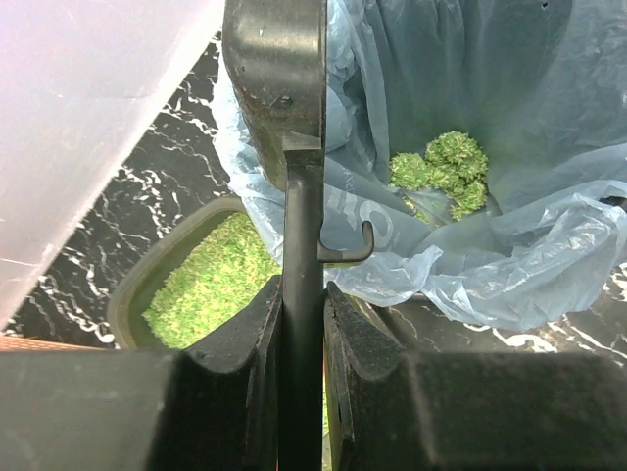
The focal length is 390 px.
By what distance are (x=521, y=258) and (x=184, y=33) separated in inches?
23.80

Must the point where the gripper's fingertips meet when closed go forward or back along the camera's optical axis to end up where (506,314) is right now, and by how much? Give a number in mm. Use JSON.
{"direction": "forward", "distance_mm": 34}

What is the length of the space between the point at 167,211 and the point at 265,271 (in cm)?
19.4

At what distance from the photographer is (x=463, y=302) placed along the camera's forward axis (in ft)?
0.593

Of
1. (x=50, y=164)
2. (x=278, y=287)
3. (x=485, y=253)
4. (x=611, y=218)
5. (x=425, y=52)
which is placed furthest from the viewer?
(x=50, y=164)

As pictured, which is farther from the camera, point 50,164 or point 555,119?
point 50,164

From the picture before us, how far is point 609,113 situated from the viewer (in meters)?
0.201

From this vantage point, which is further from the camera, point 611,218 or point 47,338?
point 47,338

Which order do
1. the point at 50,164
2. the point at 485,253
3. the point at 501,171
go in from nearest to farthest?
the point at 485,253 < the point at 501,171 < the point at 50,164

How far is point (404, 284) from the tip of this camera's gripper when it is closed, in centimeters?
6.8

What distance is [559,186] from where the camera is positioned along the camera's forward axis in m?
0.228

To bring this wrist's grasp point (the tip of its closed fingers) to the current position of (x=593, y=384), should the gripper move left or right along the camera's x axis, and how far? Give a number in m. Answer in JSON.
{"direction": "right", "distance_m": 0.026}

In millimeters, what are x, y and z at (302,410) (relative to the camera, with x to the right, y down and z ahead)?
(-1, 50, 111)

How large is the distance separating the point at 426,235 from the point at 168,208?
0.384 meters

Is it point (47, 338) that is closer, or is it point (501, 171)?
point (501, 171)

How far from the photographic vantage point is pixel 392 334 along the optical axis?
449 mm

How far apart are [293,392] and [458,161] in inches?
14.91

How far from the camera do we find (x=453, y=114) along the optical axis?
397mm

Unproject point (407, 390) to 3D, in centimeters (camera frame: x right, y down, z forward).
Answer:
(0.8, 1.3, 3.2)

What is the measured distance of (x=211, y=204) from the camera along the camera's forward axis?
0.418 meters

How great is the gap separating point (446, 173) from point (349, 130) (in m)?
0.159

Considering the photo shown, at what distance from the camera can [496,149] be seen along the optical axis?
0.393m

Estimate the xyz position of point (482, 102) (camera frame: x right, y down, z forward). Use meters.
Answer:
(0.167, -0.128, 0.361)

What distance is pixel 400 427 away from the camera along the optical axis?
0.103 ft

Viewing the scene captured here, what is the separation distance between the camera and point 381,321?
17.49 inches

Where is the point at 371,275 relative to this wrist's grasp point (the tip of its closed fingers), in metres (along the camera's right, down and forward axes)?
(0.036, 0.000, 0.050)

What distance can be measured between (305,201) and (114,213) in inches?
22.19
